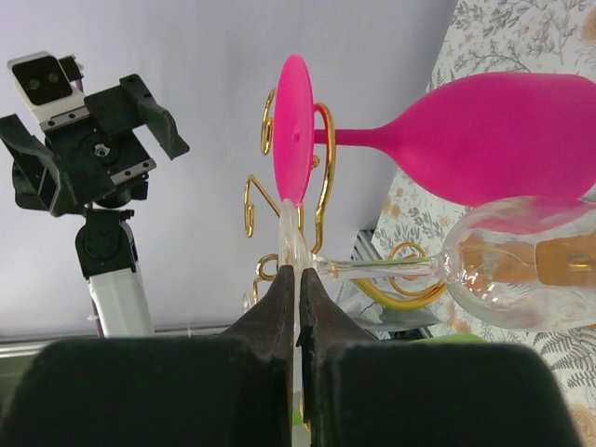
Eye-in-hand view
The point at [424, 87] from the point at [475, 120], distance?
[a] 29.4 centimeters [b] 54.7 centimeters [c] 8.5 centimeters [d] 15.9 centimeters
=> b
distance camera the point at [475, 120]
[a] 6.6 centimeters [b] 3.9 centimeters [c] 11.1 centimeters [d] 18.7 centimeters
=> d
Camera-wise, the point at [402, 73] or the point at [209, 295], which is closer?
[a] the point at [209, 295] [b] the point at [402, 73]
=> b
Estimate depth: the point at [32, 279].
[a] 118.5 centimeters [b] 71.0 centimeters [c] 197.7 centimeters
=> b
